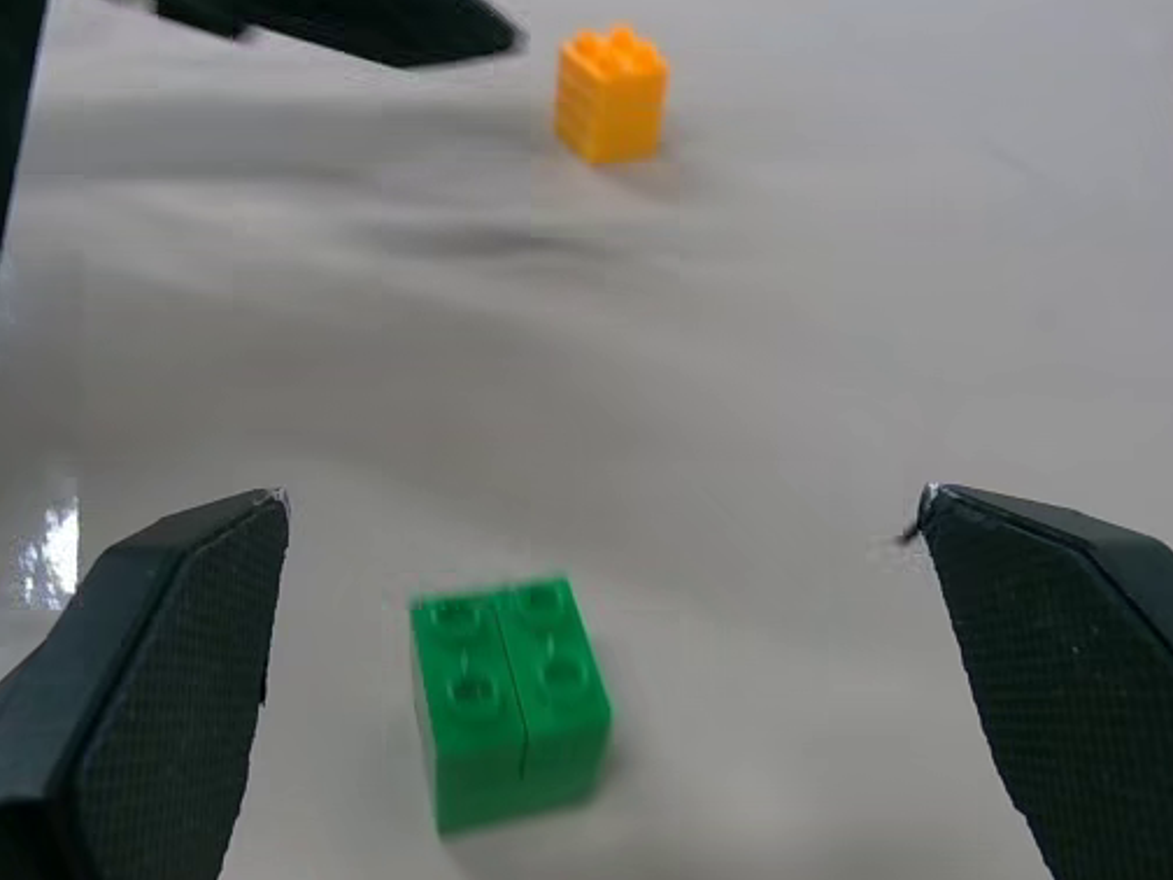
Input: From the camera, how far is the studded green cube at (513, 701)?
Output: I'd say 15.7 cm.
Input: Does a 1 cm opening suffice to grasp the studded green cube at (513, 701) across its width? Reply YES or NO.
Output: NO
